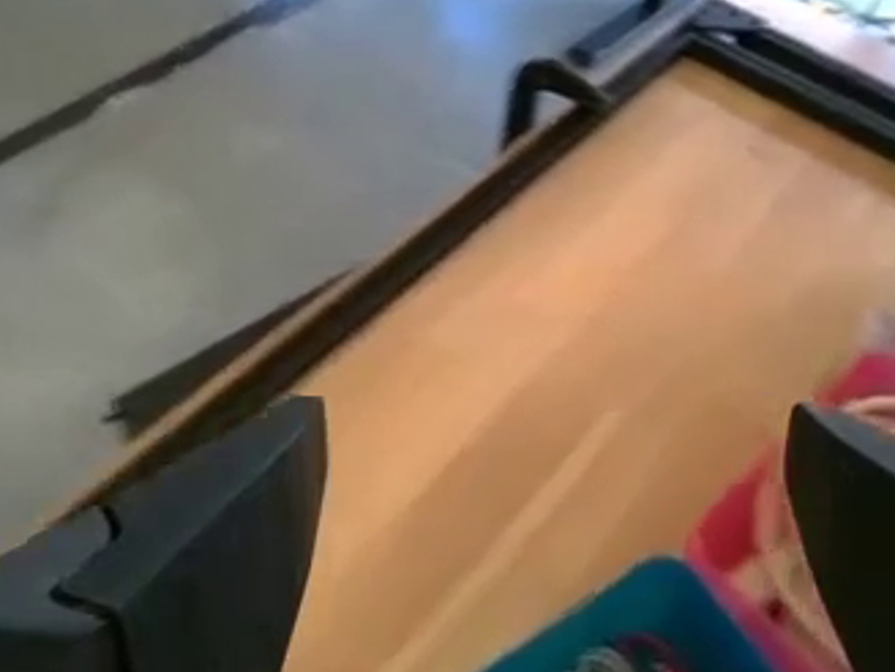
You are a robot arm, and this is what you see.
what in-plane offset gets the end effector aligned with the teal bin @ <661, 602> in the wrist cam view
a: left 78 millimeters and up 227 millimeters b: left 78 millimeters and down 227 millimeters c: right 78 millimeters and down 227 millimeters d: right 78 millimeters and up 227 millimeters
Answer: c
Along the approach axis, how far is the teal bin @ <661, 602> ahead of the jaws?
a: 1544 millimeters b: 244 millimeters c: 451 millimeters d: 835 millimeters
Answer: b
